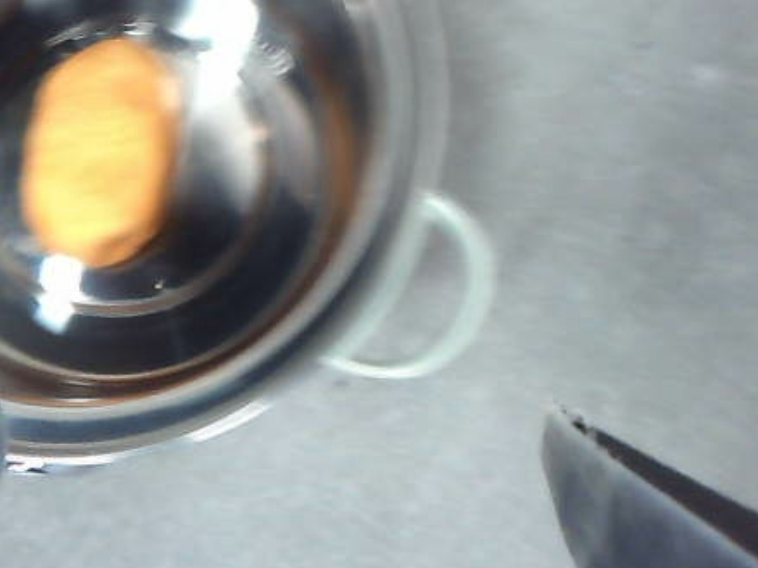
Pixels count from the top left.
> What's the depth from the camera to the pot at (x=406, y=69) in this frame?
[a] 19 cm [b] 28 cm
b
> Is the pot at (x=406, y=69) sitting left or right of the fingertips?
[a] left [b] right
b
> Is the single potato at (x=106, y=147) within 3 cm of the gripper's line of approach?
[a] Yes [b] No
b
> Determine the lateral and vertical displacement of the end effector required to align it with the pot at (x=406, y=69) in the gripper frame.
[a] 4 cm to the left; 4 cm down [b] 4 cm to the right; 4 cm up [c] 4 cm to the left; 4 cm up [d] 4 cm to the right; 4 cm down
b
